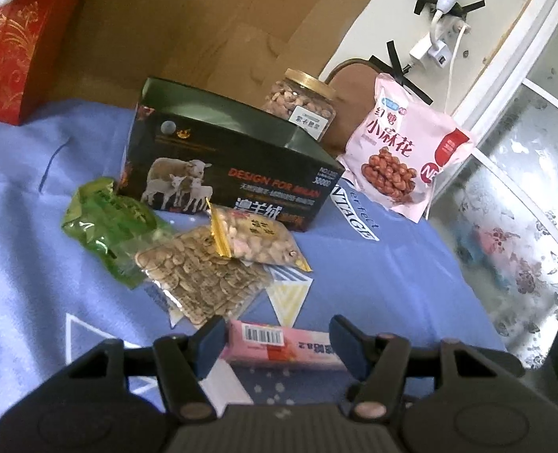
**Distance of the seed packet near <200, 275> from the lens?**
0.190 metres

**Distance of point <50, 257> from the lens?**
0.143 metres

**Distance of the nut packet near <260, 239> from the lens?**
0.235 metres

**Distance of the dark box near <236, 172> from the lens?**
0.240 metres

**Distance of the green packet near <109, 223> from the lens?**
0.180 metres

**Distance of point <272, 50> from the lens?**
0.413 metres

